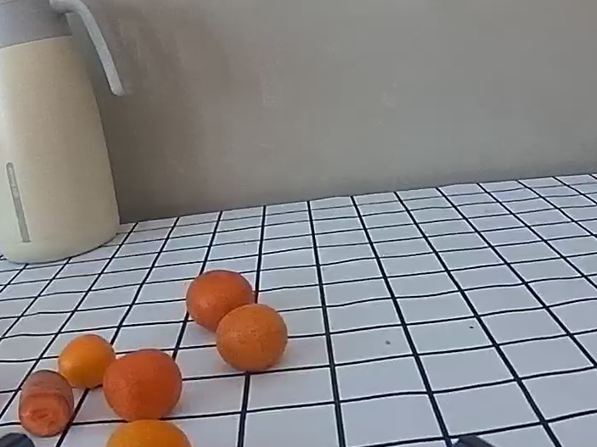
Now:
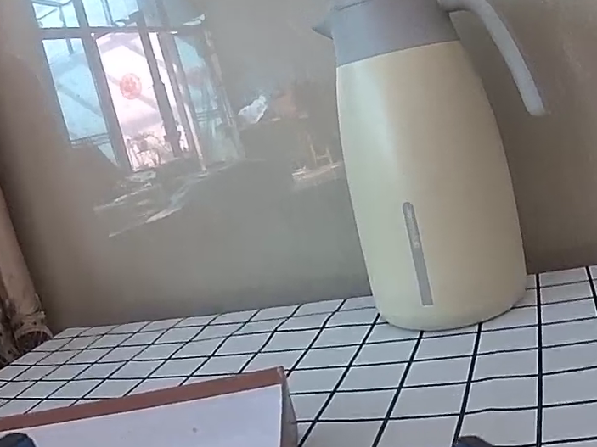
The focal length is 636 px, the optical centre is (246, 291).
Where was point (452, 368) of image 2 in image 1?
[32, 288]
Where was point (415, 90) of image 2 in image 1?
[22, 76]
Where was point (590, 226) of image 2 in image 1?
[187, 184]
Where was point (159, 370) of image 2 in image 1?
out of view
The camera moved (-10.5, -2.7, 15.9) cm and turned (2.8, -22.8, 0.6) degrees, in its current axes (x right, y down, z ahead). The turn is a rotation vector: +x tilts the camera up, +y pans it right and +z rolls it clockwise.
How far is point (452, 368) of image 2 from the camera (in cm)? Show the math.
In image 1: (32, 288)
Lens distortion: too large to triangulate
Estimated depth ≈ 41.4 cm
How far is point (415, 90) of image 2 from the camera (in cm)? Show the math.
In image 1: (22, 76)
Lens distortion: too large to triangulate
Estimated depth ≈ 43.3 cm
